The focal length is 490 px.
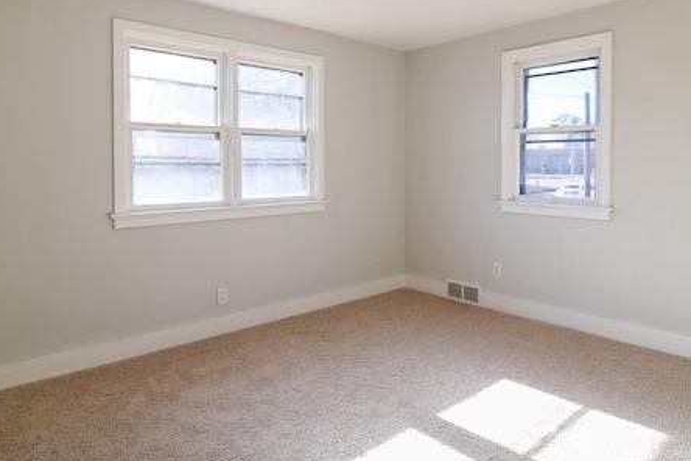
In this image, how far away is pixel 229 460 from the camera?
2.30 metres

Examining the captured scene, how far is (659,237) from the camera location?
10.9 ft

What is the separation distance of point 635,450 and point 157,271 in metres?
3.09

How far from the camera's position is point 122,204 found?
11.2 feet

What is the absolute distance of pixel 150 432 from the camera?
2.55 metres

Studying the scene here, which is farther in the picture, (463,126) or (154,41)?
(463,126)

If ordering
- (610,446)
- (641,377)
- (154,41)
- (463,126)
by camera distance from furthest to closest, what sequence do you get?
(463,126) → (154,41) → (641,377) → (610,446)

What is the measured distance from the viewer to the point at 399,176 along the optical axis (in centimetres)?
513

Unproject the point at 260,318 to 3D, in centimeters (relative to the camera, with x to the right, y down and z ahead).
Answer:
(-69, 72, 416)

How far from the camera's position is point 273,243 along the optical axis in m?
4.20

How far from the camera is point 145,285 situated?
3573 millimetres

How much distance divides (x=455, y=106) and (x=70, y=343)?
11.8ft

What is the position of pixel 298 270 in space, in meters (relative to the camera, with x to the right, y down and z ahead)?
(-0.41, 0.34, 4.39)

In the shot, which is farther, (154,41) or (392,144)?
(392,144)

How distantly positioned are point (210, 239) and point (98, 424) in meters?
1.53

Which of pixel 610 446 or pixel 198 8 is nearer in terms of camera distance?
pixel 610 446

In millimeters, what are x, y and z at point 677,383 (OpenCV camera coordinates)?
(1993, 916, 2861)

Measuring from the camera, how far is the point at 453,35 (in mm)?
4325

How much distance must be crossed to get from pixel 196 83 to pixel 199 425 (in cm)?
242

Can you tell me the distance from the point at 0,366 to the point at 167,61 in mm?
2218

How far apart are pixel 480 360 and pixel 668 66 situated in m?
2.39

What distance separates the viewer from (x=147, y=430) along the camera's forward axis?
257cm

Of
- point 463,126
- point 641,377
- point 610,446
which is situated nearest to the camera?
point 610,446
